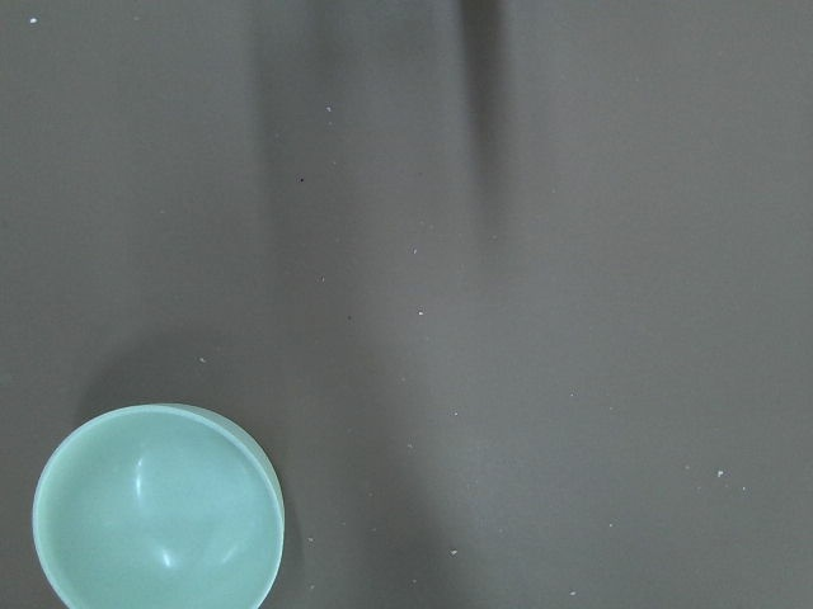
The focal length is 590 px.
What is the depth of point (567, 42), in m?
0.332
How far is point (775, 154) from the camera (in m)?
0.333
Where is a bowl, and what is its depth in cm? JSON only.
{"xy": [159, 513], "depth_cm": 35.8}
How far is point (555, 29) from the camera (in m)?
0.331
